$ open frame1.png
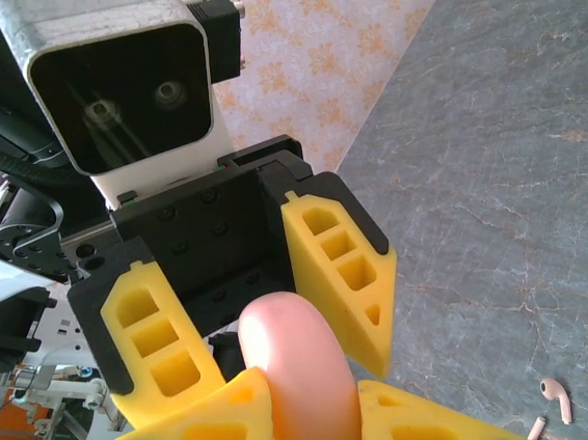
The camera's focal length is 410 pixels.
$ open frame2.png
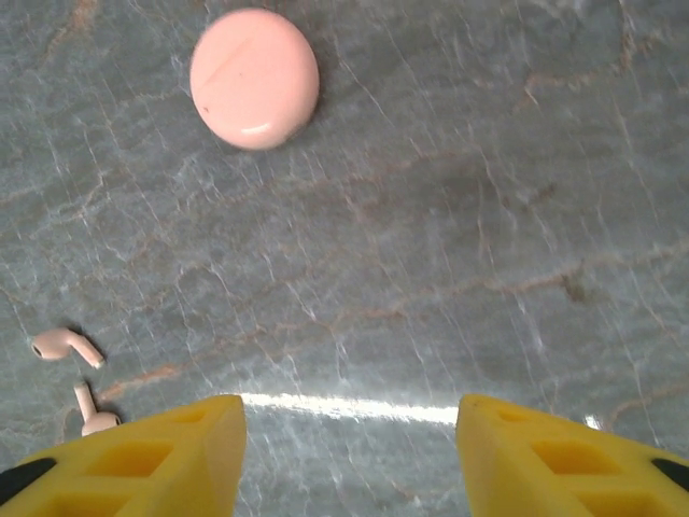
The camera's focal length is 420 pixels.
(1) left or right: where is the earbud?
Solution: Left
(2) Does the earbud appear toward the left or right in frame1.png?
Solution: Right
